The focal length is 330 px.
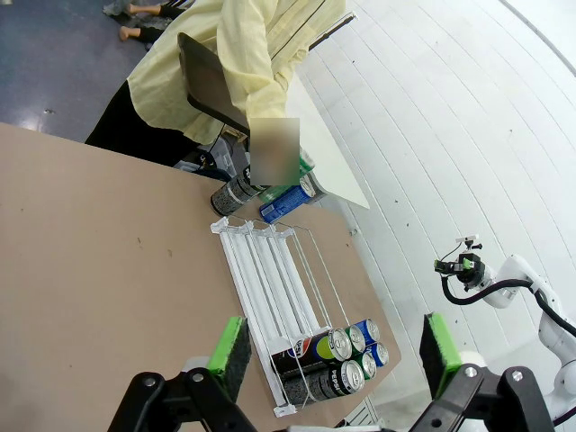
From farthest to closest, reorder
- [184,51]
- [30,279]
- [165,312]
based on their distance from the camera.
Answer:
[184,51] → [165,312] → [30,279]

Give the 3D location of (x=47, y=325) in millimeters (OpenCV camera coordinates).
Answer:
(-282, 124, 296)

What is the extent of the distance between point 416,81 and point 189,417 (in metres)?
2.463

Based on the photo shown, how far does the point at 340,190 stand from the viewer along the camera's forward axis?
56.76 inches

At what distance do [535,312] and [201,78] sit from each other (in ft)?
6.324

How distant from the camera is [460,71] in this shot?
1.912 m

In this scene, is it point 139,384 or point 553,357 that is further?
point 553,357

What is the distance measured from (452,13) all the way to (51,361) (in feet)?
9.591

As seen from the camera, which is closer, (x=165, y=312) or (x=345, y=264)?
(x=165, y=312)

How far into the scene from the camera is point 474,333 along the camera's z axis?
5.210ft

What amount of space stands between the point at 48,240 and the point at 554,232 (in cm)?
212.3

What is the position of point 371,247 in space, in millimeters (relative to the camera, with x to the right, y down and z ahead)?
(553, 179, 2087)

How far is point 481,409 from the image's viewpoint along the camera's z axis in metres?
0.081

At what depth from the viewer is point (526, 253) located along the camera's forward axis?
4.892ft

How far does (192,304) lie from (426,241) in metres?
1.709

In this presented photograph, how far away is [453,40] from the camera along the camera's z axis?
1.966 m

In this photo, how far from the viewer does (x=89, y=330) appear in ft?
1.109

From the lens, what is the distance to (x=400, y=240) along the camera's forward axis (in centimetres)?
197.9

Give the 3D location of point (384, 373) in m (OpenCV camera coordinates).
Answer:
(0.292, 0.460, 0.870)

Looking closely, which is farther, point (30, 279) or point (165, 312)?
point (165, 312)

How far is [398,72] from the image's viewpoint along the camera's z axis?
218.3 centimetres

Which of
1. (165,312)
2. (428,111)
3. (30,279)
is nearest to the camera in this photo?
(30,279)

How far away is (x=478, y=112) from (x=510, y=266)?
142.1cm
